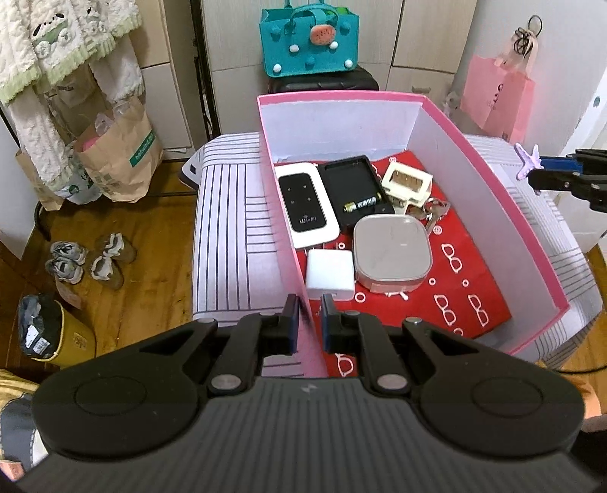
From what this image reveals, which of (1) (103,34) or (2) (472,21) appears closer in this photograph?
(1) (103,34)

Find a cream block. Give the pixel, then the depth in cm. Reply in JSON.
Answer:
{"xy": [407, 182], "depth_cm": 30.9}

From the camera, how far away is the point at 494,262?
0.788ft

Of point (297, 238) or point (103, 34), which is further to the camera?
point (103, 34)

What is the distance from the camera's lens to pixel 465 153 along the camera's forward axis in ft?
0.847

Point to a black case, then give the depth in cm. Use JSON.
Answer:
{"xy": [354, 192], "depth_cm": 30.6}

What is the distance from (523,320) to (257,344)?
0.833ft

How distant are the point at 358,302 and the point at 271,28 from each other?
0.769 meters

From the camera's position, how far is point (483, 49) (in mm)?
808

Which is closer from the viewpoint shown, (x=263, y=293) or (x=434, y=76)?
(x=263, y=293)

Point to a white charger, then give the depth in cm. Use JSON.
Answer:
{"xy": [329, 274], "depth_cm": 24.4}

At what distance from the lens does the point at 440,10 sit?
755mm

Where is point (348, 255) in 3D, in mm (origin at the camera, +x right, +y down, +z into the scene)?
(38, 19, 255)

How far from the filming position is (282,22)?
63.1 centimetres

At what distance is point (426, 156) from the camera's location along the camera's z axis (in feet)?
1.079

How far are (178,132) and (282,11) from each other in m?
0.753

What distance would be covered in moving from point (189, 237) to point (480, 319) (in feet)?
3.487

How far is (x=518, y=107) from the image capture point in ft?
2.117

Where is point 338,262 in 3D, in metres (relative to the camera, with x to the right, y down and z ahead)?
(0.029, 0.025, 0.252)

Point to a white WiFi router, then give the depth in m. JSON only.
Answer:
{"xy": [304, 204], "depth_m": 0.292}

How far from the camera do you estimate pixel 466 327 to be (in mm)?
221
